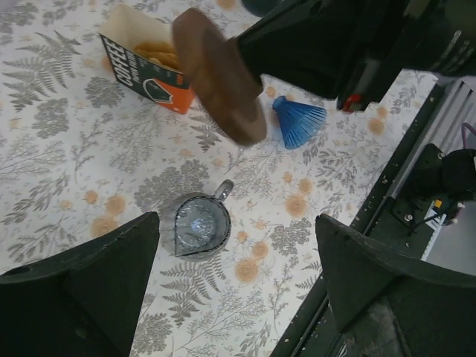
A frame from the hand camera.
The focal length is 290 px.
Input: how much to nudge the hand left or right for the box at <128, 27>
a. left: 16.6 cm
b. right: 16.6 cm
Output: a
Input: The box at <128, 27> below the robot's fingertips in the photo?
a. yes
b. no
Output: b
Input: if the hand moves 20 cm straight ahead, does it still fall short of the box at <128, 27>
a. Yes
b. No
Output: a
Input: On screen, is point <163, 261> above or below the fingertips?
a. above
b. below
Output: b
